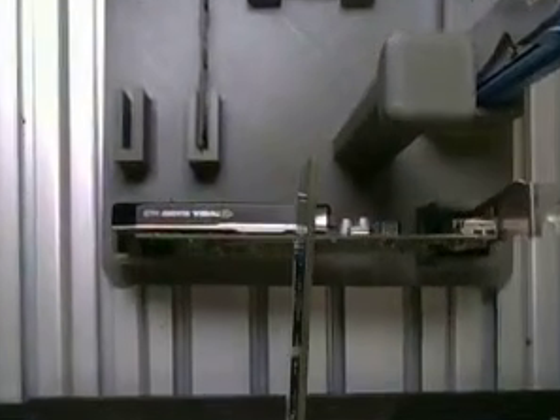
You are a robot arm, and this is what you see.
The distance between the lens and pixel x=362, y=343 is 38 cm.
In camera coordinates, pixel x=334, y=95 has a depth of 38 cm.
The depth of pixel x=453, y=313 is 38 cm.
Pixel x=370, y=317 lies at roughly 38 cm from the camera.
